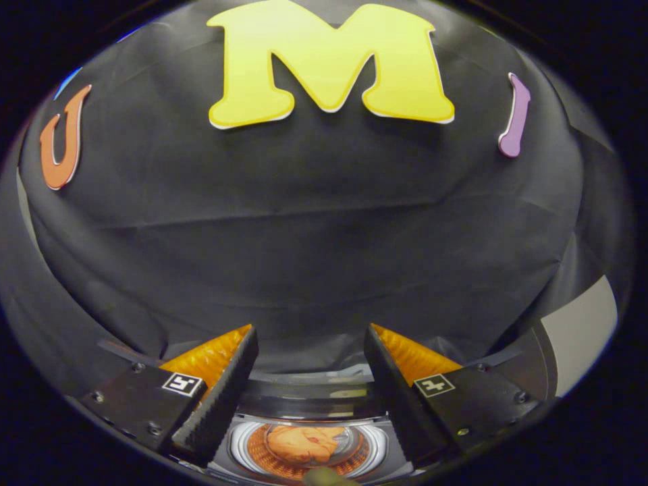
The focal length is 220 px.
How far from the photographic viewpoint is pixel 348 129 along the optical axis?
10.84 inches

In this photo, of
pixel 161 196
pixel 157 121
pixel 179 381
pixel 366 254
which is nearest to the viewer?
pixel 179 381

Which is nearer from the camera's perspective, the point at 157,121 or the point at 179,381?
the point at 179,381

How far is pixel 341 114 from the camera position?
0.845ft

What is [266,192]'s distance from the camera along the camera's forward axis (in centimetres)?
32.6

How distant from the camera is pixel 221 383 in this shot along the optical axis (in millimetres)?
70

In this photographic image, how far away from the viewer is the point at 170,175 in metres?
0.28

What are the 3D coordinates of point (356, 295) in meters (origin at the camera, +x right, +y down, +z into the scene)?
(0.074, 0.135, 0.474)

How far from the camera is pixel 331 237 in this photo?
388mm

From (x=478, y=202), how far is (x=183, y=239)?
0.61 m

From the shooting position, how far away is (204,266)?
39.8cm

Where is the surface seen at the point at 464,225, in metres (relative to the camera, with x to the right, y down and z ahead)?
(0.310, -0.044, 0.405)

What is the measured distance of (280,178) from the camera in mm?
314

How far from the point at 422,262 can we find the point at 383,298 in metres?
0.14

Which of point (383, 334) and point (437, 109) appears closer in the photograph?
point (383, 334)

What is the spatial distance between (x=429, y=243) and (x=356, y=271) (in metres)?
0.17

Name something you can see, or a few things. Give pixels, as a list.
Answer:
- pale grey panel (580,334)
- washing machine (310,406)

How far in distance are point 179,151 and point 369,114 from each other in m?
0.30
